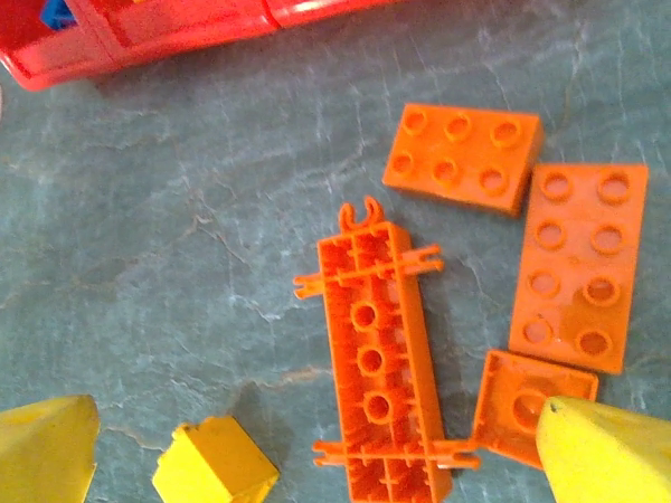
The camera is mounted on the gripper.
<question>Which way could the yellow cube seen at (213, 480) slide in the image and risk hitting the orange brick seen at (463, 155), left or right? Format: JSON</question>
<answer>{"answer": "right"}</answer>
<question>Which direction should the orange brick seen at (463, 155) be nudged, left or right, to bring it sideways toward the yellow cube seen at (213, 480) in the picture? Format: JSON</question>
<answer>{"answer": "left"}</answer>
